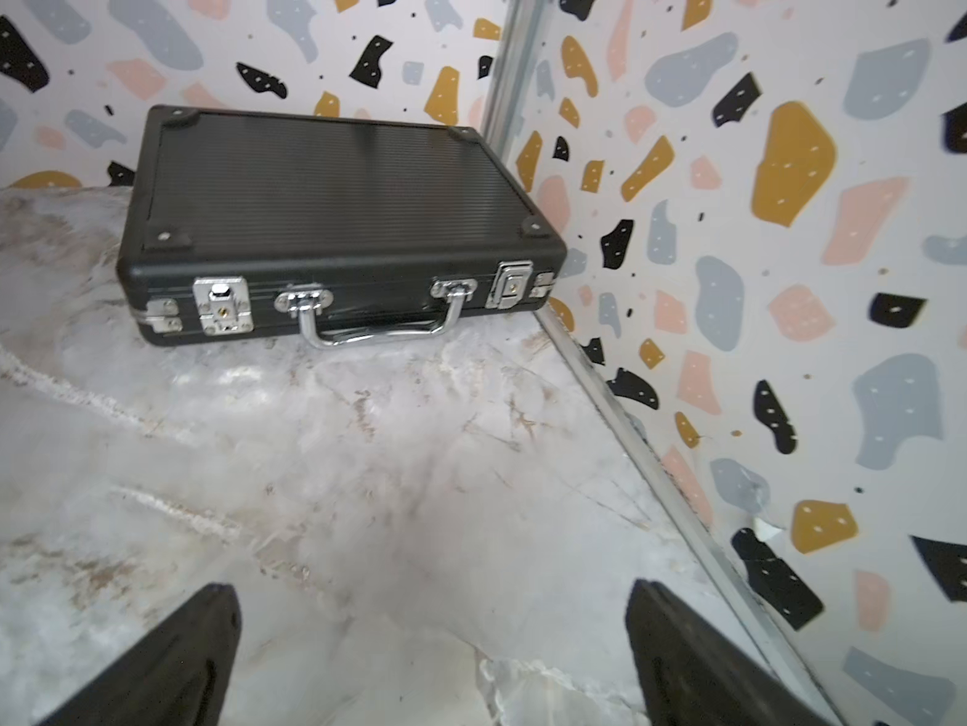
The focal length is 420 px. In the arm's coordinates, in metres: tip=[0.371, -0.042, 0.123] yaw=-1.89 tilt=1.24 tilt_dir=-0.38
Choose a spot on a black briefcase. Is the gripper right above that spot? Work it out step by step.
Black briefcase: at (326, 218)
Going straight down, the gripper lands at: (393, 696)
Gap right in the image ≈ -0.070 m
Gap up in the image ≈ 0.232 m
Image right, in the arm's axes = (cos(yaw), sin(yaw)) = (cos(-1.89), sin(-1.89)) = (-0.314, -0.949)
Image up, in the arm's axes = (-sin(yaw), cos(yaw)) = (0.949, -0.314)
Move = gap right * image right + gap up * image up = -0.070 * (-0.314, -0.949) + 0.232 * (0.949, -0.314) = (0.242, -0.006) m
New position = tip + move = (0.371, -0.042) + (0.242, -0.006) = (0.613, -0.048) m
Distance to move = sqrt(0.242^2 + (-0.006)^2) = 0.242 m
Lined up (within 0.02 m)? 0.242 >= 0.02, so no
